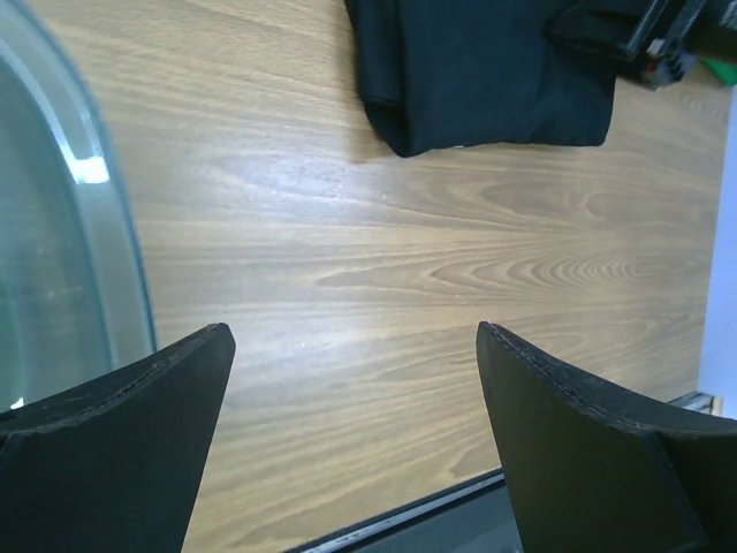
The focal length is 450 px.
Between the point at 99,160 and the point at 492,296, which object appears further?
the point at 492,296

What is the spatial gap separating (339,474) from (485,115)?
26.6cm

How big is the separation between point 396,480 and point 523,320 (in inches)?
7.24

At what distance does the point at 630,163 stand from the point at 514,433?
1.623 ft

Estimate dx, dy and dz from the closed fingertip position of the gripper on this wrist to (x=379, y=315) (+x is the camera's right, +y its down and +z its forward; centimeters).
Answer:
(1.1, 0.6, 17.1)

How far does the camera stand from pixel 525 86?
322mm

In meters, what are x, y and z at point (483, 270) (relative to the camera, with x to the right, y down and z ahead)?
(0.094, -0.011, 0.379)

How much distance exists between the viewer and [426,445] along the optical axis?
362 millimetres

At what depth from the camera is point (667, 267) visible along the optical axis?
587mm

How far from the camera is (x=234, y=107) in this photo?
0.811ft

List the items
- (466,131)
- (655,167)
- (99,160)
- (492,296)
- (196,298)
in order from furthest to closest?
(655,167)
(492,296)
(466,131)
(196,298)
(99,160)

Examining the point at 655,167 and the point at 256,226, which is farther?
the point at 655,167

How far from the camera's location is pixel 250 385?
27.0 cm

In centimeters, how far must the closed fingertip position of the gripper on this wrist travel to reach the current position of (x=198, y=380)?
5.0

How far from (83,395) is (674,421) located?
0.345ft

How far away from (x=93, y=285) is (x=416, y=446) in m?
0.271

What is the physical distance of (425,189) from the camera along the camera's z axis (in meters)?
0.333

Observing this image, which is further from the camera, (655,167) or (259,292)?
(655,167)

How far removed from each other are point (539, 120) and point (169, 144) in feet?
0.855

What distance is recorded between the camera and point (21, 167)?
0.195m

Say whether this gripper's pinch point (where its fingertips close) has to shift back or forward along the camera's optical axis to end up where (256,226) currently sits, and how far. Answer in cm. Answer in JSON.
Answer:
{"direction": "forward", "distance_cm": 11.2}

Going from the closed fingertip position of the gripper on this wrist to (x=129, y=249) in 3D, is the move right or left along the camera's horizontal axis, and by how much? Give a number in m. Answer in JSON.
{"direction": "left", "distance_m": 0.079}

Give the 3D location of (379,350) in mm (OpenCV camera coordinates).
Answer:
(6, 49, 324)

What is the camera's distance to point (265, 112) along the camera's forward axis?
0.258 metres

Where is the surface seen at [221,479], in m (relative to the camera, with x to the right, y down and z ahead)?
(-0.089, 0.117, 0.266)

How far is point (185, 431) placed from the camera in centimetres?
11.5

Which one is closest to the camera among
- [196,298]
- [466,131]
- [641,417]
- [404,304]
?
[641,417]
